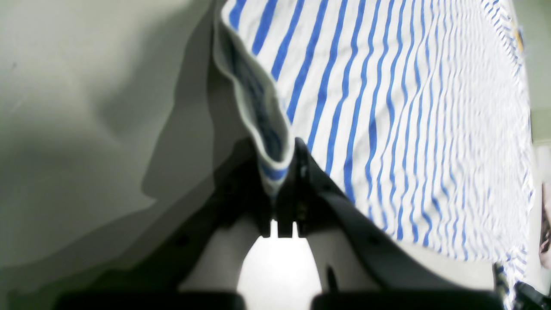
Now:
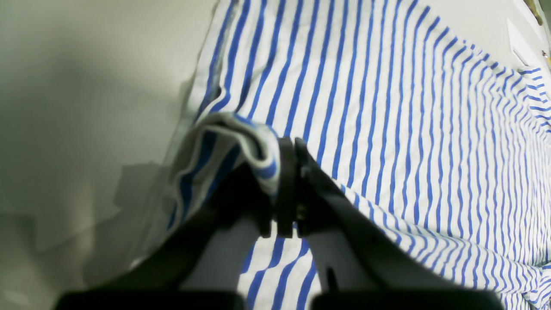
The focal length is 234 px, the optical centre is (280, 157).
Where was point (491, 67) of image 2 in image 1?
out of view
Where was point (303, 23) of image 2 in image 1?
out of view
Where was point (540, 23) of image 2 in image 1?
out of view
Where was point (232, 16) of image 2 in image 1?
out of view
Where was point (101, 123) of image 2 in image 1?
out of view
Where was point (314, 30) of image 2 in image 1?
out of view
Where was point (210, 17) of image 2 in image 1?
out of view
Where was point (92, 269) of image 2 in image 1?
out of view
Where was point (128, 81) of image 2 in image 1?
out of view
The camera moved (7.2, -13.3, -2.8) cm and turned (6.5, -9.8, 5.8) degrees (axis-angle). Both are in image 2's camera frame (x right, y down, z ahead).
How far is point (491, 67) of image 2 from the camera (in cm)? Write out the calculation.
In image 1: out of view, so can't triangulate
Depth by eye ≈ 34.9 cm
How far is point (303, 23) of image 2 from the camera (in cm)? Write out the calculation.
In image 1: out of view, so can't triangulate
Depth by eye ≈ 22.3 cm
